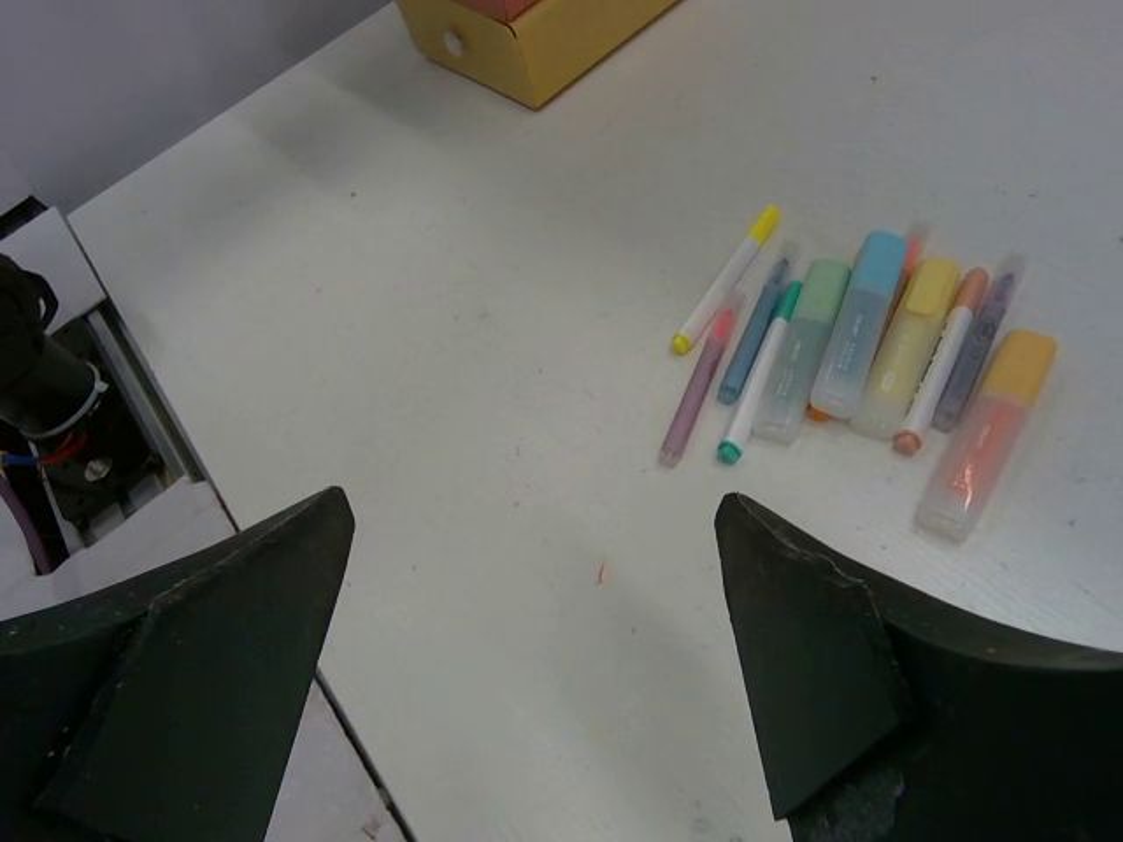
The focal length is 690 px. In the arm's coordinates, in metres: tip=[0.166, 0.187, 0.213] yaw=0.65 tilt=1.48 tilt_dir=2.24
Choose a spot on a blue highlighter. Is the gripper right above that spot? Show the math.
Blue highlighter: at (746, 351)
Going straight down, the gripper lands at: (651, 705)
Offset right in the picture ~ 0.068 m
Offset up in the picture ~ 0.183 m
Picture right, in the arm's axes = (cos(yaw), sin(yaw)) = (cos(0.65), sin(0.65)) = (0.796, 0.605)
Picture up, in the arm's axes = (-sin(yaw), cos(yaw)) = (-0.605, 0.796)
Move = offset right * picture right + offset up * picture up = 0.068 * (0.796, 0.605) + 0.183 * (-0.605, 0.796) = (-0.057, 0.187) m
Target = tip + move = (0.166, 0.187) + (-0.057, 0.187) = (0.109, 0.374) m
Distance to move = sqrt((-0.057)**2 + 0.187**2) = 0.195 m
Lined up (within 0.02 m)? 0.195 >= 0.02, so no
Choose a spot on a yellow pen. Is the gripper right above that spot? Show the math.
Yellow pen: at (918, 323)
Going straight down, the gripper lands at: (651, 705)
Offset right in the picture ~ 0.157 m
Offset up in the picture ~ 0.181 m
Picture right, in the arm's axes = (cos(yaw), sin(yaw)) = (cos(0.65), sin(0.65)) = (0.796, 0.605)
Picture up, in the arm's axes = (-sin(yaw), cos(yaw)) = (-0.605, 0.796)
Move = offset right * picture right + offset up * picture up = 0.157 * (0.796, 0.605) + 0.181 * (-0.605, 0.796) = (0.015, 0.239) m
Target = tip + move = (0.166, 0.187) + (0.015, 0.239) = (0.181, 0.426) m
Distance to move = sqrt(0.015**2 + 0.239**2) = 0.239 m
Lined up (within 0.02 m)? 0.239 >= 0.02, so no
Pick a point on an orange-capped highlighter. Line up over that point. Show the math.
Orange-capped highlighter: at (969, 472)
Going straight down, the gripper lands at: (651, 705)
Offset right in the picture ~ 0.157 m
Offset up in the picture ~ 0.092 m
Picture right, in the arm's axes = (cos(yaw), sin(yaw)) = (cos(0.65), sin(0.65)) = (0.796, 0.605)
Picture up, in the arm's axes = (-sin(yaw), cos(yaw)) = (-0.605, 0.796)
Move = offset right * picture right + offset up * picture up = 0.157 * (0.796, 0.605) + 0.092 * (-0.605, 0.796) = (0.069, 0.168) m
Target = tip + move = (0.166, 0.187) + (0.069, 0.168) = (0.235, 0.355) m
Distance to move = sqrt(0.069**2 + 0.168**2) = 0.182 m
Lined up already (within 0.02 m)? 0.182 >= 0.02, so no
